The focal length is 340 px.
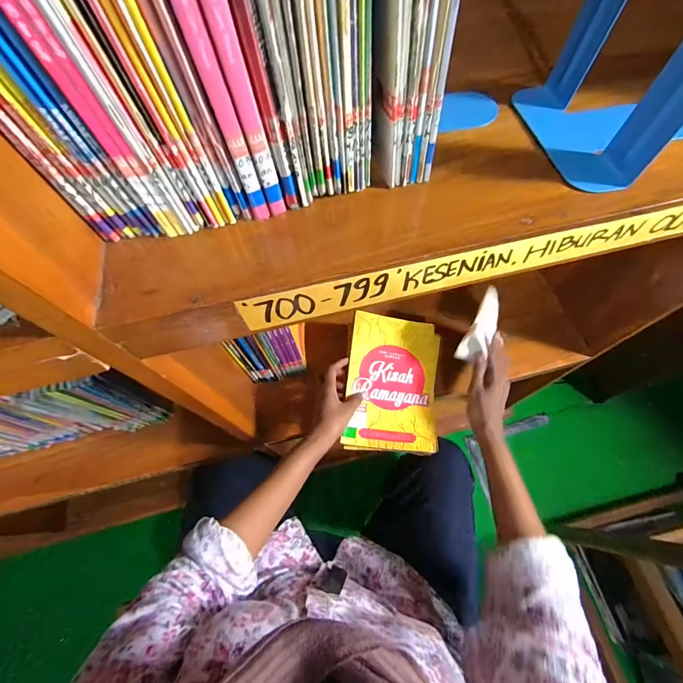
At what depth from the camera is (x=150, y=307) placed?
21.7 cm

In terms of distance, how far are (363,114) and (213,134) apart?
0.292ft

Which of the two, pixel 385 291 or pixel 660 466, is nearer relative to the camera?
pixel 385 291

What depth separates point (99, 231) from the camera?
23.6 centimetres

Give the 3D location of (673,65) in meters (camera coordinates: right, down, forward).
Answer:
(0.198, -0.164, 0.203)

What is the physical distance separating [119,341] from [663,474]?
148.3cm

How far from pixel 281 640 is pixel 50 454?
2.025 ft

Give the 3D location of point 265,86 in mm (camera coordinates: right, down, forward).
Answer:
(-40, -134, 179)

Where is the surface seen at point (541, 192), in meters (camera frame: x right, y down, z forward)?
(0.145, -0.108, 0.248)

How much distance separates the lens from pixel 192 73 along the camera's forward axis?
0.543 feet

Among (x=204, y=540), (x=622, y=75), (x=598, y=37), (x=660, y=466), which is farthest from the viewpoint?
(x=660, y=466)

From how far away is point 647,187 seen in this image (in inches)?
9.65

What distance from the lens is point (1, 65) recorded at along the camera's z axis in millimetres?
150

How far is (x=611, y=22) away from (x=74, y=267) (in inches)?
15.47

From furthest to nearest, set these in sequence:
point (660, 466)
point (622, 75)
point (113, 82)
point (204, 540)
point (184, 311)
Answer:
1. point (660, 466)
2. point (204, 540)
3. point (622, 75)
4. point (184, 311)
5. point (113, 82)

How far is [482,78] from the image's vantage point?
31.3 cm

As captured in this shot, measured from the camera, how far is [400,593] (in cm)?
47.3

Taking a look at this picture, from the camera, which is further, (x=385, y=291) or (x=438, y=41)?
(x=385, y=291)

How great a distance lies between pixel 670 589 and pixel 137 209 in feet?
3.143

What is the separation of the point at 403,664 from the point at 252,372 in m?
0.462

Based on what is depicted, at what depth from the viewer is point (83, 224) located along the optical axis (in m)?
0.219

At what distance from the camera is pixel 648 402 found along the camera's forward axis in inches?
42.67

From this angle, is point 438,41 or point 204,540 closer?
point 438,41
